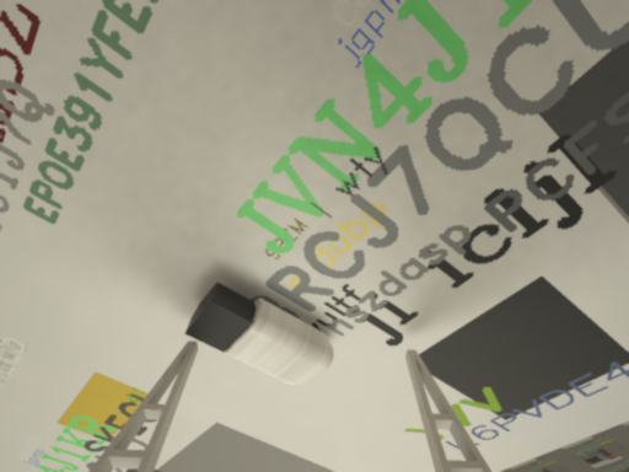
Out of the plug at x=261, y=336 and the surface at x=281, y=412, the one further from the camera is the surface at x=281, y=412.
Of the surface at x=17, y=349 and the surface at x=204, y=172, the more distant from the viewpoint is the surface at x=17, y=349.
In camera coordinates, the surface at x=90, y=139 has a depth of eleven centimetres.
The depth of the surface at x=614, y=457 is two hundred five centimetres.
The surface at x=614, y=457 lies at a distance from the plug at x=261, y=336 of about two hundred eighty-seven centimetres.
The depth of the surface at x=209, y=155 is eleven centimetres.
